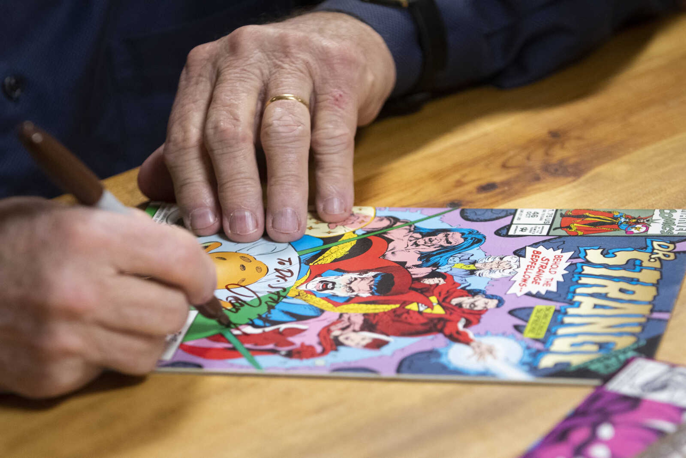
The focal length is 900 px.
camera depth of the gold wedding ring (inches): 20
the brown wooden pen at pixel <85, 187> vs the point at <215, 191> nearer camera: brown wooden pen at pixel <85, 187>
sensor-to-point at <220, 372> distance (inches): 16
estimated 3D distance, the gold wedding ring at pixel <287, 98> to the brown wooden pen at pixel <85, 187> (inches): 7
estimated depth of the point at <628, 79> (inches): 24
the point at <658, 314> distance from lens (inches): 15
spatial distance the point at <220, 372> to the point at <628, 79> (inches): 15
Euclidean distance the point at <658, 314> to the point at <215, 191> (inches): 10
